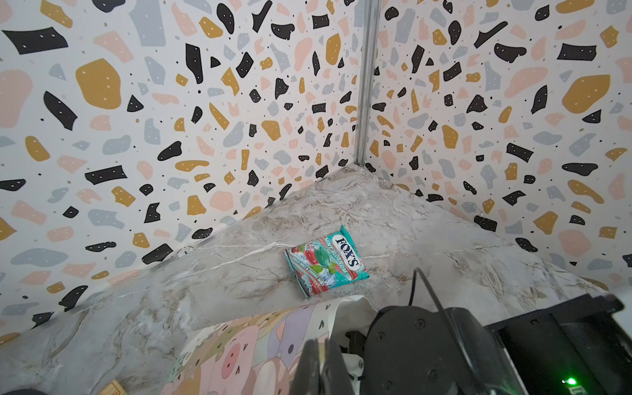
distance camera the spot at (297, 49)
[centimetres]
~60.3 centimetres

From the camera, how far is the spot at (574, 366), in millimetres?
~137 millimetres

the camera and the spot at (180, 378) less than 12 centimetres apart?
no

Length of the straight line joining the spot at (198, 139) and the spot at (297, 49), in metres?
~0.297 metres

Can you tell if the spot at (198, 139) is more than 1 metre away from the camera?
no

